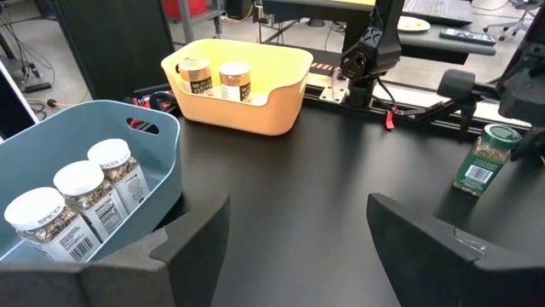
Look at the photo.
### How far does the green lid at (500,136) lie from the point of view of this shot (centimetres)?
37.7

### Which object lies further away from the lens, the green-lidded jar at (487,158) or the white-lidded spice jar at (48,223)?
green-lidded jar

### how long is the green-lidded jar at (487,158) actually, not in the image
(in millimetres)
111

